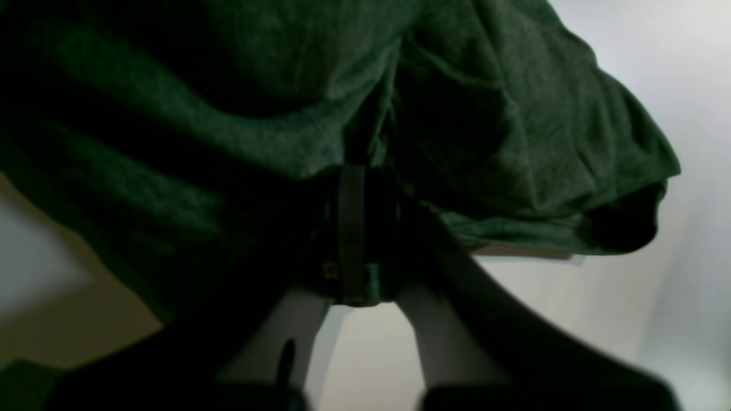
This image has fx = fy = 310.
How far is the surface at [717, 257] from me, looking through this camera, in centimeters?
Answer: 26.5 cm
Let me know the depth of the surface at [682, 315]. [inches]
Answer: 10.1 in
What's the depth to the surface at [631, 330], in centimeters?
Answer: 22.4 cm
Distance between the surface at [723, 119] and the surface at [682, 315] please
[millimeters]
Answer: 159 mm
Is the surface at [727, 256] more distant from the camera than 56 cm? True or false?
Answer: false
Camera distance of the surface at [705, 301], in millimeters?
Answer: 270 mm
